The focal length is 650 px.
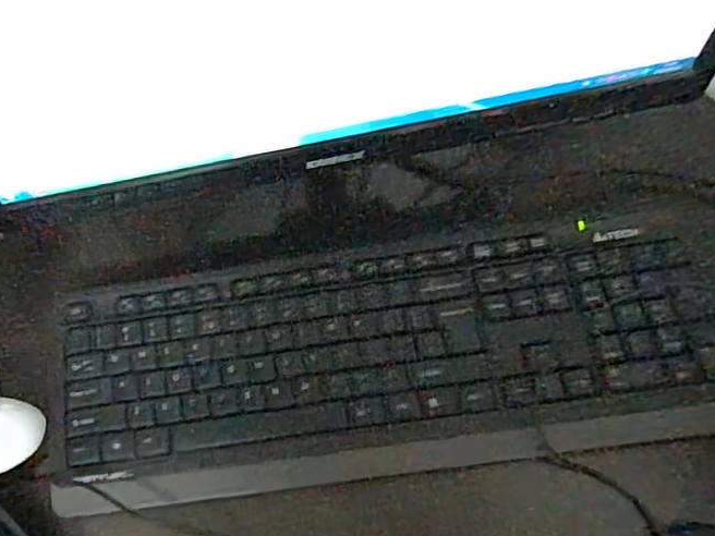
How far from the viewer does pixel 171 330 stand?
45.0 cm

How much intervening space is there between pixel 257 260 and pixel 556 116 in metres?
0.225

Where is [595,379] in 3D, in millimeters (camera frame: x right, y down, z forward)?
(152, 73, 454)

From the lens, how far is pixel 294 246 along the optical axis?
46.1 centimetres

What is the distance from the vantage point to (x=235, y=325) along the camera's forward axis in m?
0.454

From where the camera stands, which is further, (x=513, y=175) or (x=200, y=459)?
(x=513, y=175)

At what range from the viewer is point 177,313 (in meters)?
0.454

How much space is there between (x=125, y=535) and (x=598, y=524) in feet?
0.973

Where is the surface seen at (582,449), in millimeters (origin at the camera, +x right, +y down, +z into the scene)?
(140, 116, 441)

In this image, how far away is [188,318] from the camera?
0.454m

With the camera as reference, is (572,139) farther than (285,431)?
Yes

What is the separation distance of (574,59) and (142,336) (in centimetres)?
33.9

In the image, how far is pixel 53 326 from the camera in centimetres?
44.1

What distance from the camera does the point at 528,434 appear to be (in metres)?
0.444

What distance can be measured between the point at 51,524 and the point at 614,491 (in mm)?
353

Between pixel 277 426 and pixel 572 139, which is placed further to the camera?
pixel 572 139

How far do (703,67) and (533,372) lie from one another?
20.9cm

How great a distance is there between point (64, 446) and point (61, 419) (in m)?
0.018

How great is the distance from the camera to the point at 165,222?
462 mm

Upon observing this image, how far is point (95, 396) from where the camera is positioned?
431 millimetres

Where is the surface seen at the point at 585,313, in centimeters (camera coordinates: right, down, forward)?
(14.9, 3.1, 46.5)
